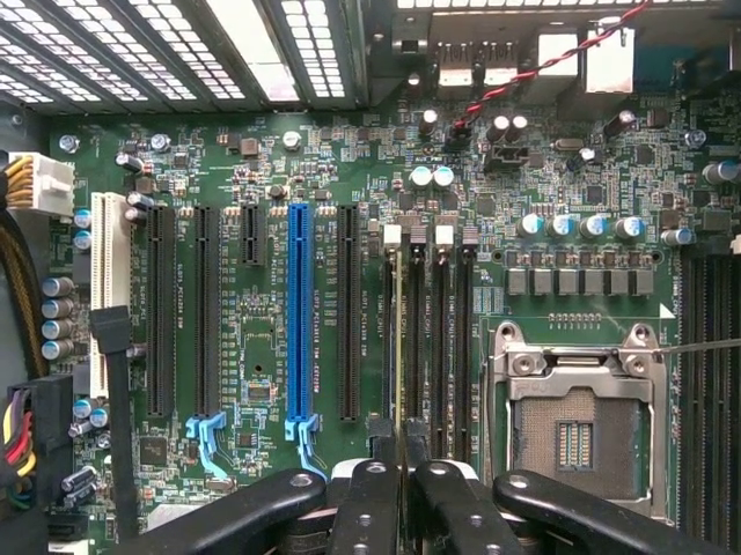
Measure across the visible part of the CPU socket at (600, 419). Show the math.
Actual size ≈ 7.5 cm
Edges: (487, 418), (665, 421)
Apparent size = √((665 − 487)² + (421 − 418)²) = 178 px
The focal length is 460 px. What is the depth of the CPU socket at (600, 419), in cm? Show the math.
Depth = focal length × actual size / apparent size = 460 × 7.5 / 178 = 19.4 cm
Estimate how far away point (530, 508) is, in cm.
9.5
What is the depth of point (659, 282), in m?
0.191
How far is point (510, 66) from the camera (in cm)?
17.9
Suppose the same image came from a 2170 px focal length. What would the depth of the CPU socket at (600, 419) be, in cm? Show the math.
Depth = focal length × actual size / apparent size = 2170 × 7.5 / 178 = 91.4 cm
